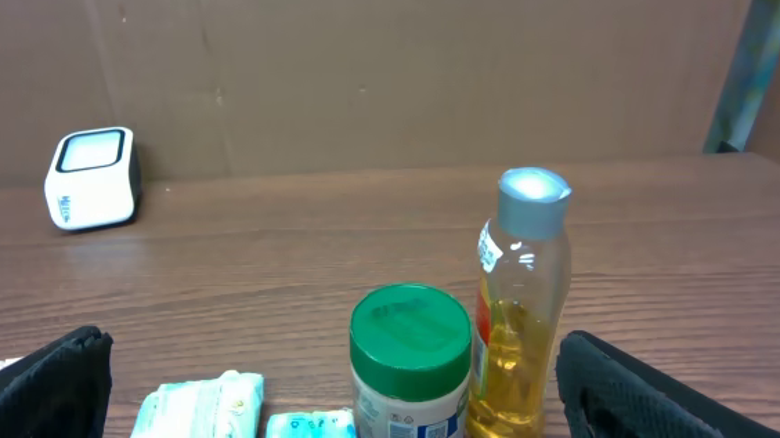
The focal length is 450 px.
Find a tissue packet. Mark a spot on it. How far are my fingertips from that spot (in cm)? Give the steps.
Where the fingertips would meet: at (342, 351), depth ≈ 9.5 cm
Tissue packet: at (210, 409), depth ≈ 25.7 cm
Forward = object depth − fingertip depth = 25.7 − 9.5 = 16.2 cm
Right of the fingertips ≈ -7.6 cm
Down from the fingertips ≈ 9.4 cm
Distance = √(forward² + right² + down²) = √(16.2² + (-7.6)² + 9.4²) = 20.2 cm
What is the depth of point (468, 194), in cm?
55.1
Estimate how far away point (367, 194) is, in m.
0.57
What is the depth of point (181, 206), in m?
0.57
